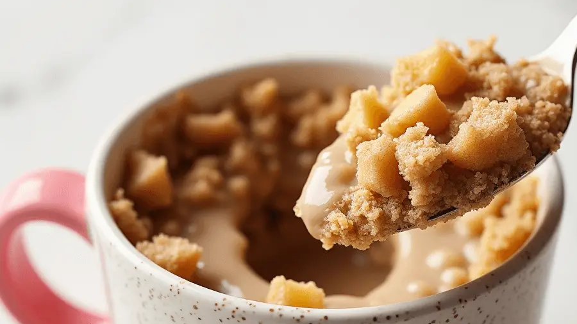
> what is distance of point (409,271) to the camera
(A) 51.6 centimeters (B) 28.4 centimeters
(B)
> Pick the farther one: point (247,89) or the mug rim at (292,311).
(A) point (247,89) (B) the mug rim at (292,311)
(A)
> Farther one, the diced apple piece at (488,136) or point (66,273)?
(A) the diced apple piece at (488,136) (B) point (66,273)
(B)
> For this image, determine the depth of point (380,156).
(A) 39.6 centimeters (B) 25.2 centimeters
(B)
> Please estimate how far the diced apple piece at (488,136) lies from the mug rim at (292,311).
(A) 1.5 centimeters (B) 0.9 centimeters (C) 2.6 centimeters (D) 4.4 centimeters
(D)
